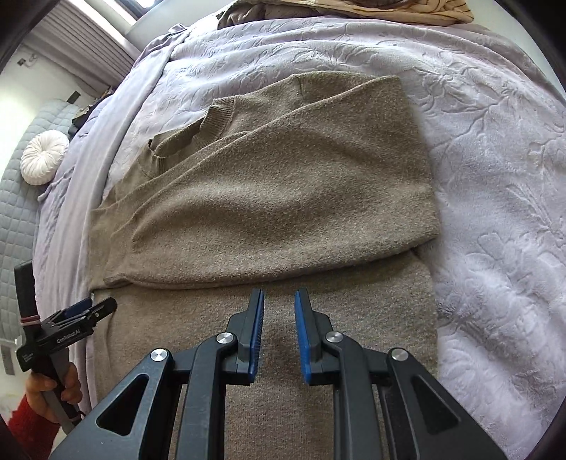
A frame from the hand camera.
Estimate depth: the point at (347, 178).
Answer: Approx. 0.152m.
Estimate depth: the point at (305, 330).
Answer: Approx. 0.086m.
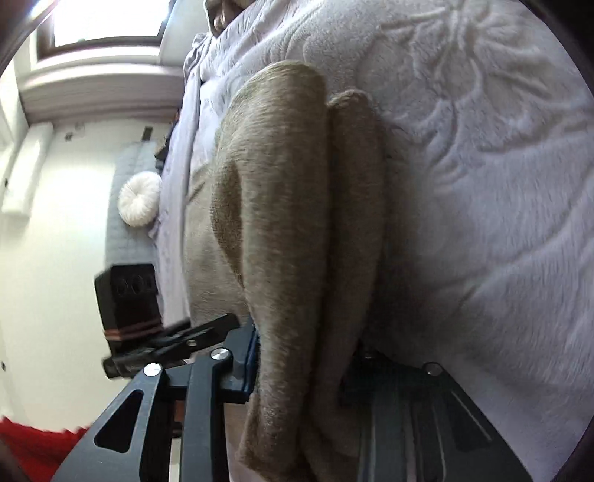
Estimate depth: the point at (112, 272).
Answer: Approx. 0.163m.
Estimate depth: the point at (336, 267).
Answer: Approx. 0.068m.
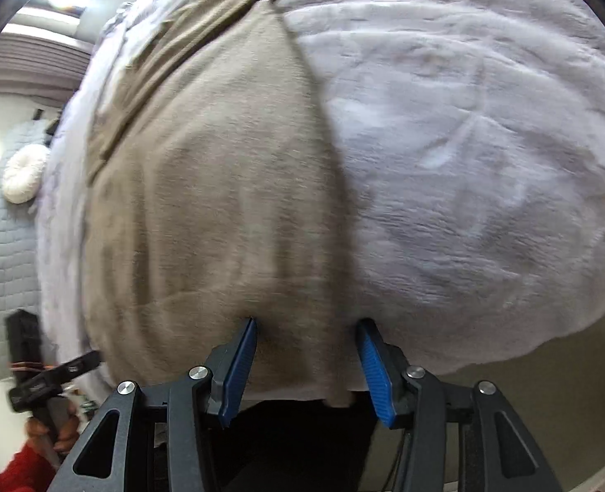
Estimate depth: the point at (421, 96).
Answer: Approx. 0.090m.
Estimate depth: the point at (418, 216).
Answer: Approx. 0.094m.
